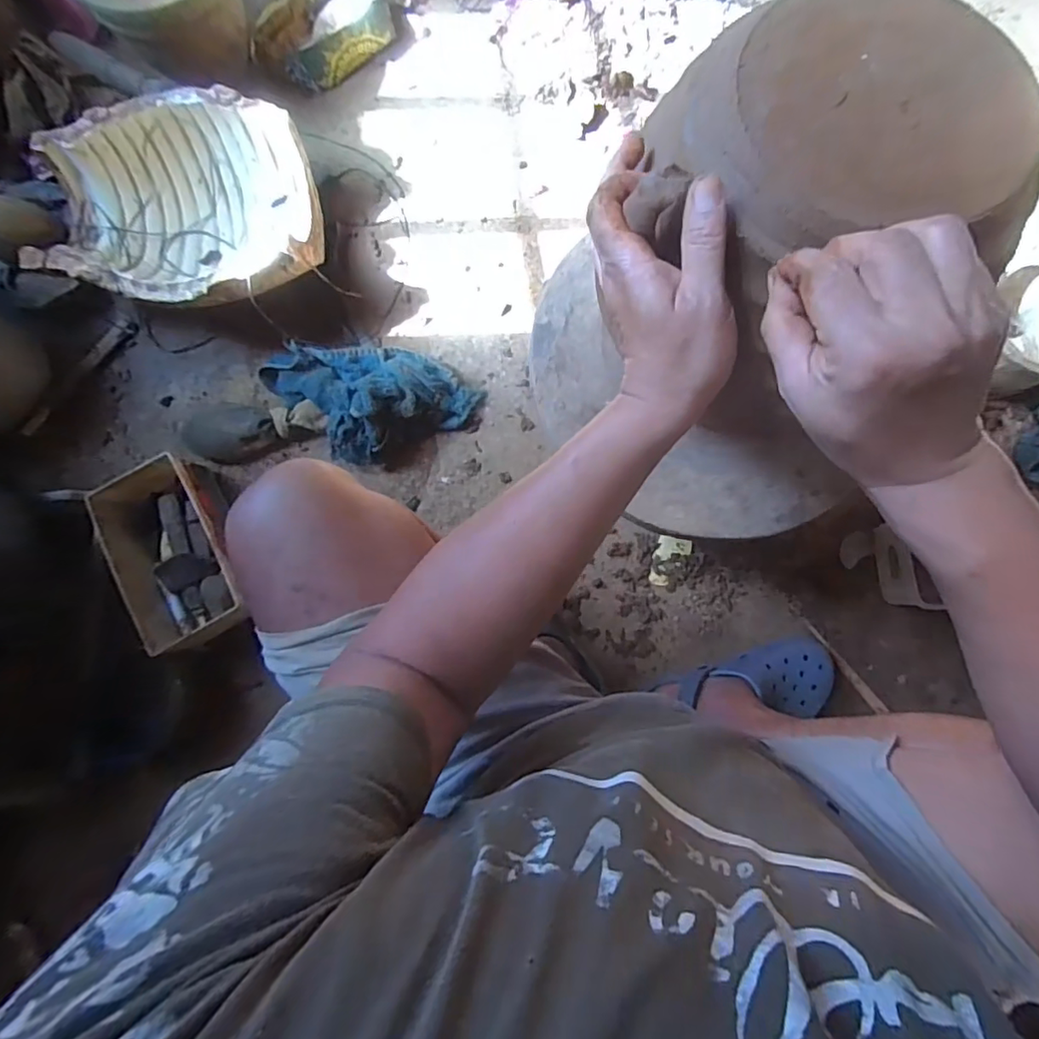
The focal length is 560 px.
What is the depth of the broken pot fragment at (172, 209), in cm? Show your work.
Opposite edges: (20, 253), (324, 253)
Physical span ≈ 44.9 cm
Apparent span = 324 - 20 = 304 px
Depth = focal length · physical span / apparent span = 560 · 44.9 / 304 = 82.7 cm
